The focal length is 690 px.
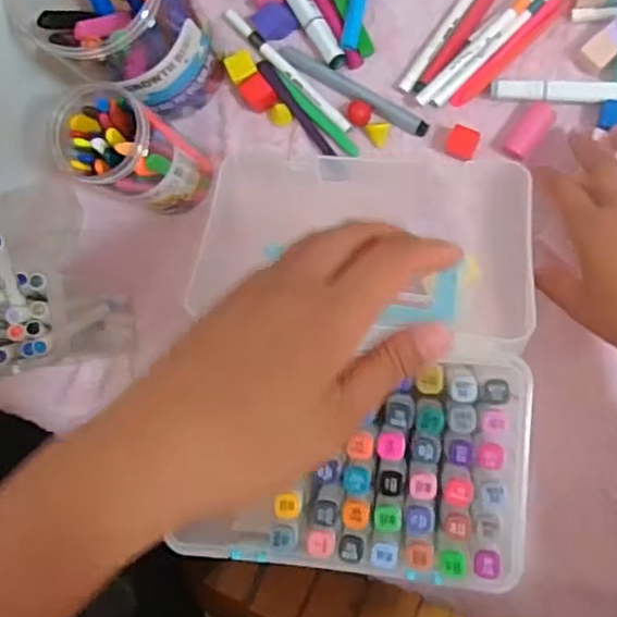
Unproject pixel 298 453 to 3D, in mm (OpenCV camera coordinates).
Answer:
(-3, 52, 256)

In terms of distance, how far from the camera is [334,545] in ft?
1.176

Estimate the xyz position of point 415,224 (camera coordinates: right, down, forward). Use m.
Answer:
(0.077, -0.060, 0.493)

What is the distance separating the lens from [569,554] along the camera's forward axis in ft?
1.582

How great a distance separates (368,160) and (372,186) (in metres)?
0.021

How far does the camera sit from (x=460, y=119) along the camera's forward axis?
50.1 cm

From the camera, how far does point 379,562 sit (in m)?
0.351

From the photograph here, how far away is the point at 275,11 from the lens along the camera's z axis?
52.1 centimetres

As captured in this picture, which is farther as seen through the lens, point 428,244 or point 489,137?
point 489,137

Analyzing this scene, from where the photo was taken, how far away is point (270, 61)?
52.3 centimetres

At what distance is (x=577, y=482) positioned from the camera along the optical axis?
0.485 m

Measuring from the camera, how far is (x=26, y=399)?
1.800 feet

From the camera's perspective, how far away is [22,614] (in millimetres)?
245

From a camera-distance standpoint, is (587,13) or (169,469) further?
(587,13)

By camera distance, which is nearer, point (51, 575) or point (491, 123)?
point (51, 575)

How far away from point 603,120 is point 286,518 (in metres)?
0.341

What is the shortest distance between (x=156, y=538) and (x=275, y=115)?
0.357 metres

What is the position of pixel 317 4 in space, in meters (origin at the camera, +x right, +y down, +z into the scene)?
(0.007, -0.230, 0.516)

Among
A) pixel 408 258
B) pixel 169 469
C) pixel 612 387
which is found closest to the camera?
pixel 169 469

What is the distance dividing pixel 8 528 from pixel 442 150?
377mm

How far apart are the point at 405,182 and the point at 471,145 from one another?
2.14 inches

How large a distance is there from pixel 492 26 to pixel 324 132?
0.144 metres

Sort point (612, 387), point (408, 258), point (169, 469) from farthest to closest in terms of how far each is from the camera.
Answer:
1. point (612, 387)
2. point (408, 258)
3. point (169, 469)
